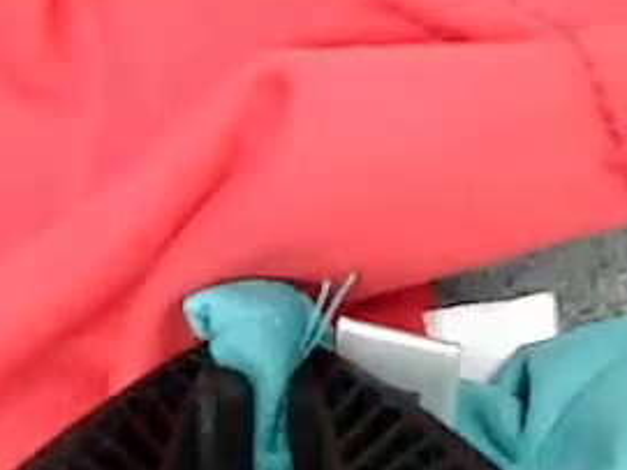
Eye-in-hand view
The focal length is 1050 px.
The 3D distance between the spot at (408, 436) and the red shirt at (172, 49) comes to 4.9cm.
The spot at (417, 336) lies at a distance from the spot at (394, 98) of about 2.9cm.
The spot at (211, 197) and the spot at (151, 191) sit about 0.7cm from each other.
Measured from the camera, the red shirt at (172, 49) is 11.5cm away.
The depth at the spot at (482, 209) is 11.6cm.
